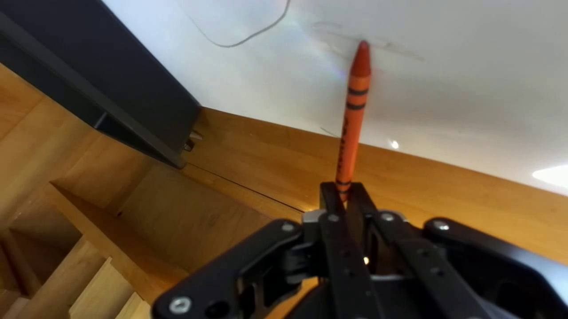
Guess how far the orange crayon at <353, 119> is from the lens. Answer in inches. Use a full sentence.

Judging by eye, the orange crayon at <353, 119> is 5.3 inches from the camera.

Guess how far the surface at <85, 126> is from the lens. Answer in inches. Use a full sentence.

From the viewpoint of this photo, the surface at <85, 126> is 24.4 inches away.

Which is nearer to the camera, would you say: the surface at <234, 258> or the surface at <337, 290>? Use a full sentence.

Between the surface at <234, 258> and the surface at <337, 290>, the one that comes first in depth is the surface at <337, 290>.

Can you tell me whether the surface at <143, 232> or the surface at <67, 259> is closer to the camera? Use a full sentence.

Of the surface at <143, 232> and the surface at <67, 259>, the shallower in depth is the surface at <67, 259>.

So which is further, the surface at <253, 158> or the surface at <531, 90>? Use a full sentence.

Of the surface at <253, 158> and the surface at <531, 90>, the more remote from the camera is the surface at <253, 158>.

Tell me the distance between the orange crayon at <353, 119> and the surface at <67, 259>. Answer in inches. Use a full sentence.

From the orange crayon at <353, 119> to the surface at <67, 259> it is 16.3 inches.

